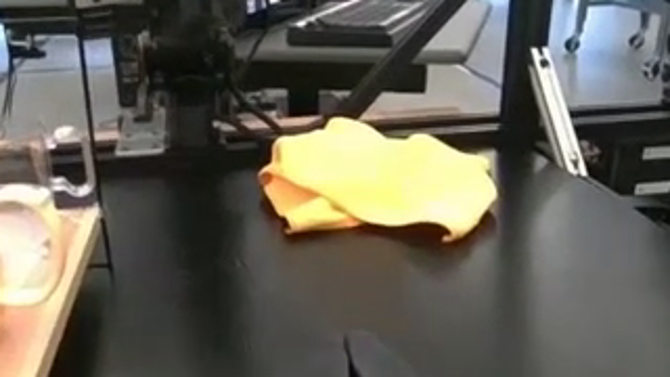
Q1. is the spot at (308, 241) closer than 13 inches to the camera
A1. no

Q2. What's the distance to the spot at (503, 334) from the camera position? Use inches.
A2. 15.8 inches

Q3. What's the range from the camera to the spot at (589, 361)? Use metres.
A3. 0.376 metres

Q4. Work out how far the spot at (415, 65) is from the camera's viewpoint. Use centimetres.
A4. 92.2 centimetres

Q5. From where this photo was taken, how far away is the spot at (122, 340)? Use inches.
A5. 15.3 inches

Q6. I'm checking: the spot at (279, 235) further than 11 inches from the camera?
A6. yes

